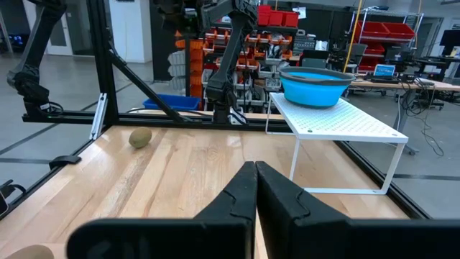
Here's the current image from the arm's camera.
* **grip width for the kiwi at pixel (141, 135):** 6.4cm
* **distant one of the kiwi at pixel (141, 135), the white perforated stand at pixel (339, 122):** the kiwi
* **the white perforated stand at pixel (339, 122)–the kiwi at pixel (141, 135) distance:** 49.5cm
